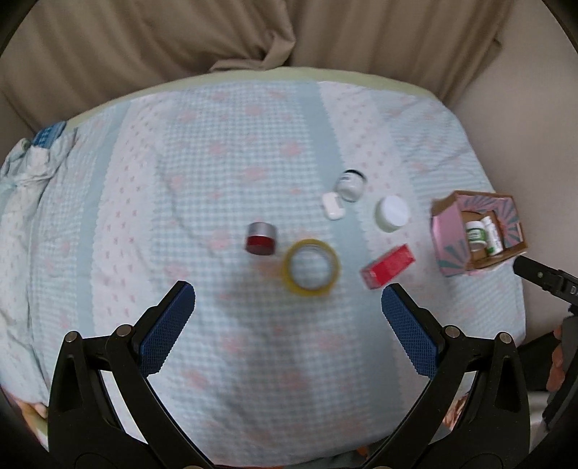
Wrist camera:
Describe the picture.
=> A gripper with black and blue jaws hovers over a patterned cloth with several small items on it and an open box at the right.
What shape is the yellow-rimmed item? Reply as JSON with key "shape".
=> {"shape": "round"}
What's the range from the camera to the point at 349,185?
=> 42.4 centimetres
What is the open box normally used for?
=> Holding or storing things
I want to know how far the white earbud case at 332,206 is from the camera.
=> 43.6 centimetres
